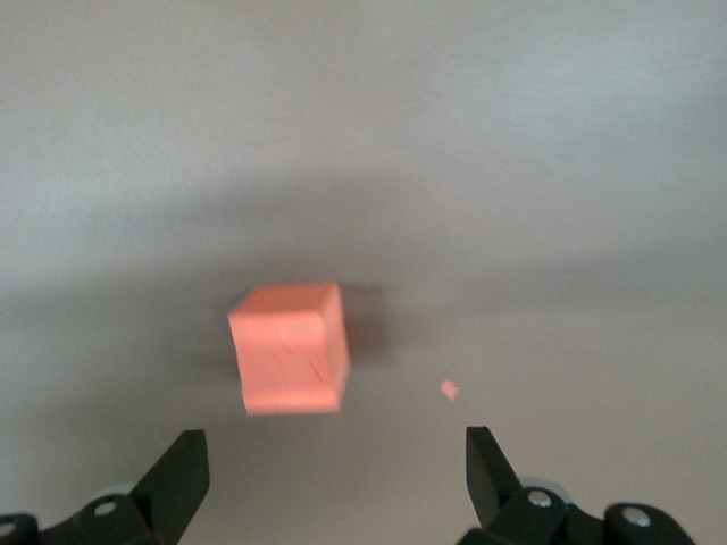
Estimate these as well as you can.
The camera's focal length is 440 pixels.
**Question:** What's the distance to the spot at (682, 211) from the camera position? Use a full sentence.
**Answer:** Relative to the camera, the spot at (682, 211) sits at a depth of 27.8 centimeters.

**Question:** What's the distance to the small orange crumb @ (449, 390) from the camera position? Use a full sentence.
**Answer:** Relative to the camera, the small orange crumb @ (449, 390) sits at a depth of 32.6 centimeters.

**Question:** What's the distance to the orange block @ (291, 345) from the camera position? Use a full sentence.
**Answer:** Relative to the camera, the orange block @ (291, 345) sits at a depth of 25.6 centimeters.

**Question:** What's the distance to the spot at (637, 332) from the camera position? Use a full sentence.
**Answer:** Relative to the camera, the spot at (637, 332) sits at a depth of 30.1 centimeters.

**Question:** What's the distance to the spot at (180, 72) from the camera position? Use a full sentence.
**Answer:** Relative to the camera, the spot at (180, 72) sits at a depth of 28.3 centimeters.

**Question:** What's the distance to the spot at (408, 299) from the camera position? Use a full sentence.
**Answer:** Relative to the camera, the spot at (408, 299) sits at a depth of 31.0 centimeters.

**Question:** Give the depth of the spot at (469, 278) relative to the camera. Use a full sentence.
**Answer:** Along the camera's viewing axis, the spot at (469, 278) is 30.2 centimeters out.

